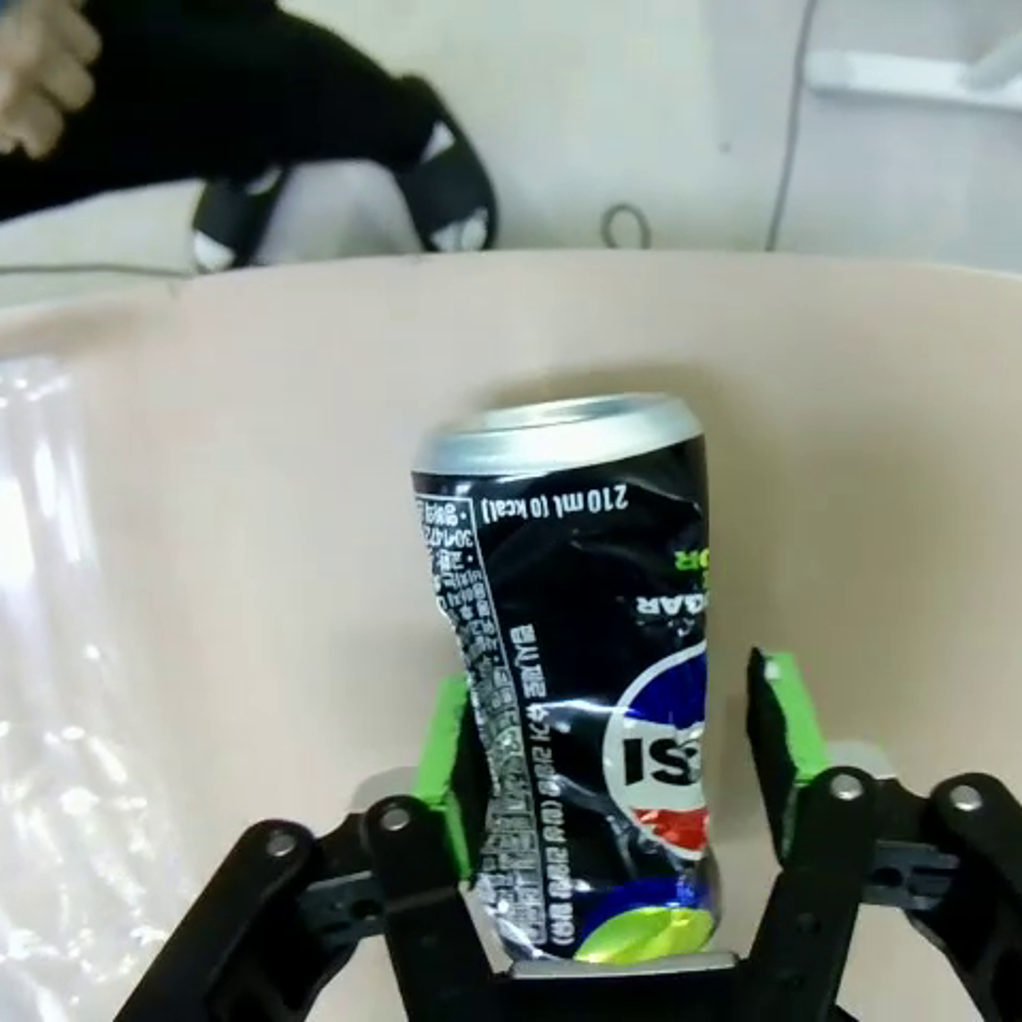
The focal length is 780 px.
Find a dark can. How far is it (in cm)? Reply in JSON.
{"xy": [563, 509], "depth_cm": 10.8}
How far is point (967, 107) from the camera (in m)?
0.79
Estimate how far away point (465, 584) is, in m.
0.12
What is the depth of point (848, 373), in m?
0.14
